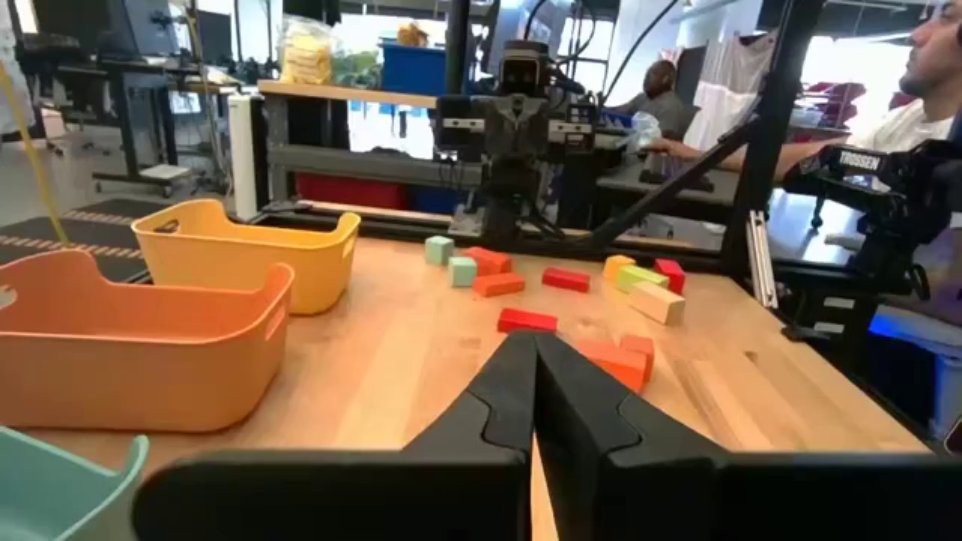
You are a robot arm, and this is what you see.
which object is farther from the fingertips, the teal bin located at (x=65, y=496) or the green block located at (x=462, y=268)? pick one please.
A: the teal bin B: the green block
B
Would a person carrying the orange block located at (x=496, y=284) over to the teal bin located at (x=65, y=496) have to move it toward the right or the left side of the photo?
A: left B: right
A
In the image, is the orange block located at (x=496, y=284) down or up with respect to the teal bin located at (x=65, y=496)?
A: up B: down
A
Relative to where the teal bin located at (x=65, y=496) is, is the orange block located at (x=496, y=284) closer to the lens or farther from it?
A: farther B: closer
A
